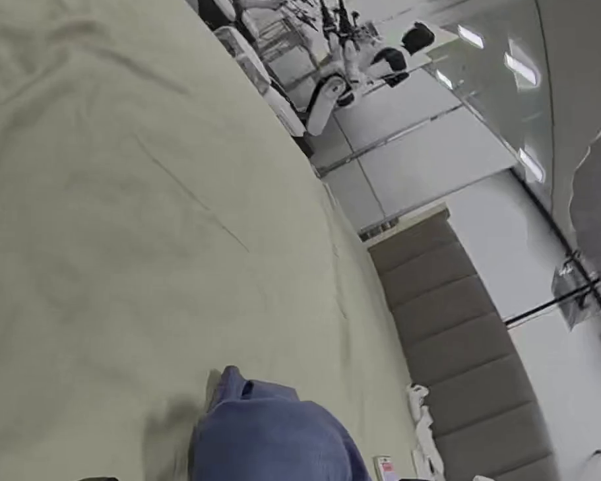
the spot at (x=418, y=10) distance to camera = 5455 mm
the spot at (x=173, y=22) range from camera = 583 mm
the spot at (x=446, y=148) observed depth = 3265 mm
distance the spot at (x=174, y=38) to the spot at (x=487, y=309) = 1120 mm
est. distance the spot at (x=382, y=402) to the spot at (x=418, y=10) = 6662 mm
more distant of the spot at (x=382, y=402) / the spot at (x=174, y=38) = the spot at (x=382, y=402)
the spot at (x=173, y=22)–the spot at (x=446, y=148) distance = 3127 mm
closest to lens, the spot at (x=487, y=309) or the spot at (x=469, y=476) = the spot at (x=469, y=476)
